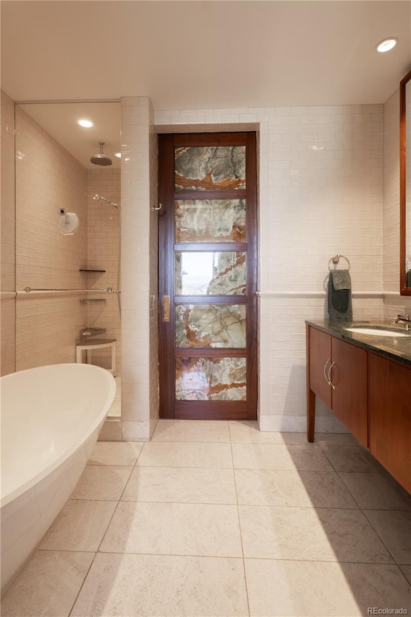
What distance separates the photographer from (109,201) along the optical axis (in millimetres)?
2445

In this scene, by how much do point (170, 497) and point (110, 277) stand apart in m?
1.67

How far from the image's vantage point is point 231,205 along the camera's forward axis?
263 cm

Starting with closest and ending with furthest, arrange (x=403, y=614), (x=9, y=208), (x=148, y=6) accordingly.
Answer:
1. (x=403, y=614)
2. (x=148, y=6)
3. (x=9, y=208)

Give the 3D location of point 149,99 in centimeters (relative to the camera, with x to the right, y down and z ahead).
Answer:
(-44, -163, 229)

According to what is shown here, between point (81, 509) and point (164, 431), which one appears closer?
point (81, 509)

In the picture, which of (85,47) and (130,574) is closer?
(130,574)

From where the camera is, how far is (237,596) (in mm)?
1103

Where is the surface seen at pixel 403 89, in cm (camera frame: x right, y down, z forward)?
(138, -153, 204)

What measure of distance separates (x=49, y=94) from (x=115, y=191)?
0.83m

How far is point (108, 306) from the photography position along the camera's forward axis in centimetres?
246

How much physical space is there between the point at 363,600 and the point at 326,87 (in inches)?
115

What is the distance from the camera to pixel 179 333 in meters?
2.69

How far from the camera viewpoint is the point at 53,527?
1.43 metres

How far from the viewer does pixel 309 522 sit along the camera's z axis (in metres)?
1.47

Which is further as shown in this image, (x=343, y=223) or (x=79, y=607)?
(x=343, y=223)

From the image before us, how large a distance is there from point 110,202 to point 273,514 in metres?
2.44

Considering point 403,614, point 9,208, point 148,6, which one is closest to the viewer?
point 403,614

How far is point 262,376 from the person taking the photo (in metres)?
2.48

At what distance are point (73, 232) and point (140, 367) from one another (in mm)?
1281

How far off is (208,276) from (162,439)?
1.42m

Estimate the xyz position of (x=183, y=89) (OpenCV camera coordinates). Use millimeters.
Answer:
(-165, -1631, 2182)

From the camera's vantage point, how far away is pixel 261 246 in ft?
8.04
